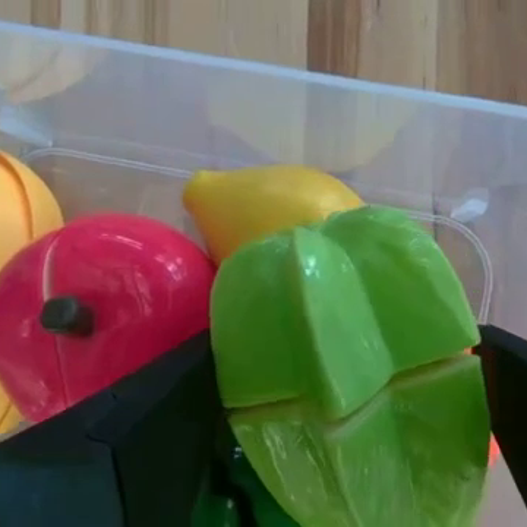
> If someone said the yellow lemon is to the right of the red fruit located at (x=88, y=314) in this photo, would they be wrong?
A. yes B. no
B.
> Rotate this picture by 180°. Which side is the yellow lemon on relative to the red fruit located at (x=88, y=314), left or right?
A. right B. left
B.
